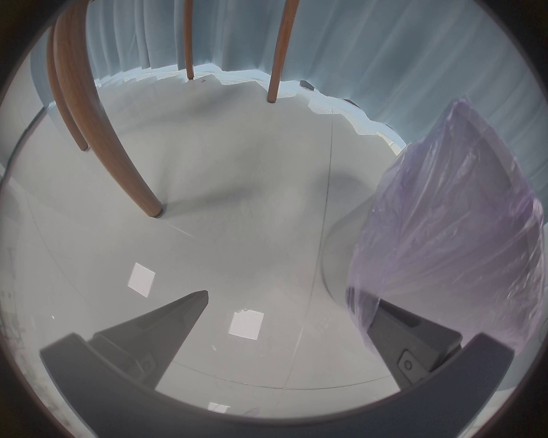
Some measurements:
ok so point <282, 289> and point <245, 158>, which one is further away from the camera in this shot
point <245, 158>
depth from camera for point <286, 190>
[cm] Roughly is fine.
26 centimetres
How much distance separates the camera from point <195, 154>, in cm? Roughly is fine.
25 centimetres
Give me the range from the camera to point <259, 192>. [cm] Roughly is fine.
25 centimetres
Estimate how far from the lens point <237, 138> is. [cm] Roughly is fine.
29 centimetres
From the camera's point of view, is point <346, 183> more than 60 centimetres away? (Y/N)
N
Compute the norm of the vector from point <346, 183> to point <237, 138>. [cm] Roughly is fine.
26 centimetres
